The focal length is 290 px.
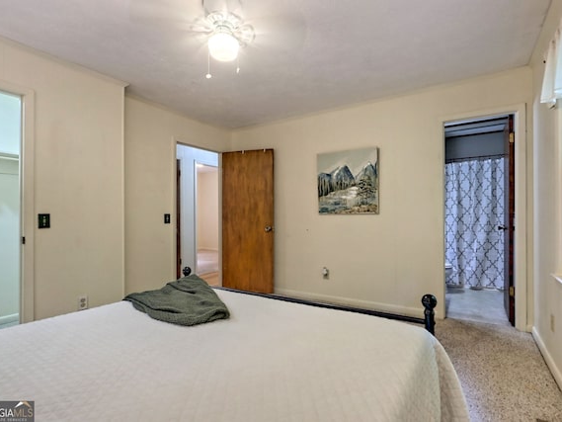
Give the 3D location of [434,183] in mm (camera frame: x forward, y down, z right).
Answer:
(2986, -286, 1589)

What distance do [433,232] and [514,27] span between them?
5.91 feet

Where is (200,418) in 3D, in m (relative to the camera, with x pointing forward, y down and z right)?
(0.73, 0.52, -0.20)

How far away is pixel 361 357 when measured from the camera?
1.03 metres

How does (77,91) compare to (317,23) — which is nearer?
(317,23)

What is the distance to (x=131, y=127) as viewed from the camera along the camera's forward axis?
10.4ft

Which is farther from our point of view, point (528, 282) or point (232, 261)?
point (232, 261)

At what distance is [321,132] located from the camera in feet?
12.1

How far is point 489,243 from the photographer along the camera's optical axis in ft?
14.4

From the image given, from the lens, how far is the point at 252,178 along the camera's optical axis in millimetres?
4088

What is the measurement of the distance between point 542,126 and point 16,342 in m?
3.43

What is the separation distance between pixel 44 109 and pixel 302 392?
9.28 feet

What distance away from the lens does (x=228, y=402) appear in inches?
31.0

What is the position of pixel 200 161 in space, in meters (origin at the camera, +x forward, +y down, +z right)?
(5.55, -0.93, -1.53)

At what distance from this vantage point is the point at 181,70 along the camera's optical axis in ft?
8.57

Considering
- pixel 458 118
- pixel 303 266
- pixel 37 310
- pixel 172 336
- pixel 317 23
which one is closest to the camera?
pixel 172 336

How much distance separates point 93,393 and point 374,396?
2.62 ft

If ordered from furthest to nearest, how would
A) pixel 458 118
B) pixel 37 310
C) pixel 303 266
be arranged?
pixel 303 266, pixel 458 118, pixel 37 310

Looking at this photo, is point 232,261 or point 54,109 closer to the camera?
point 54,109

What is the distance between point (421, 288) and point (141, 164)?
3293 mm

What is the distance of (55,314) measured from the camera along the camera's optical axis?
7.90 feet

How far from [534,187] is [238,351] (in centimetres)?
278

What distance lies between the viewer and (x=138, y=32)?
206cm
